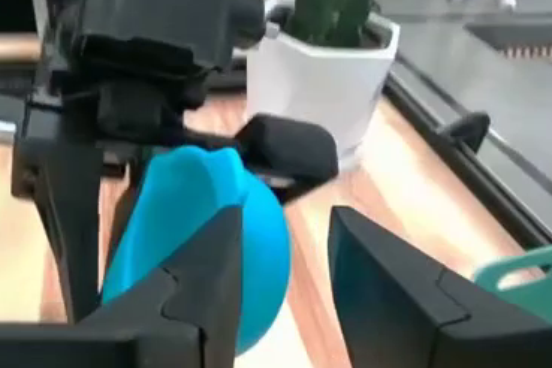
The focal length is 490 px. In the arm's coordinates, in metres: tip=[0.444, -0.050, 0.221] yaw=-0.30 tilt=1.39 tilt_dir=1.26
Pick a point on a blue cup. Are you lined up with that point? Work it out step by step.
Blue cup: at (199, 181)
Where the gripper would land if lowered vertically: (281, 265)
Offset right in the image ~ -0.021 m
Offset up in the image ~ 0.023 m
Image right, in the arm's axes = (cos(yaw), sin(yaw)) = (cos(-0.30), sin(-0.30)) = (0.955, -0.296)
Image up, in the arm's axes = (-sin(yaw), cos(yaw)) = (0.296, 0.955)
Move = offset right * image right + offset up * image up = -0.021 * (0.955, -0.296) + 0.023 * (0.296, 0.955) = (-0.013, 0.028) m
Goal = tip + move = (0.444, -0.050) + (-0.013, 0.028) = (0.431, -0.022) m
Length of the move = sqrt((-0.013)**2 + 0.028**2) = 0.031 m
Lined up (within 0.02 m)? 0.031 >= 0.02, so no
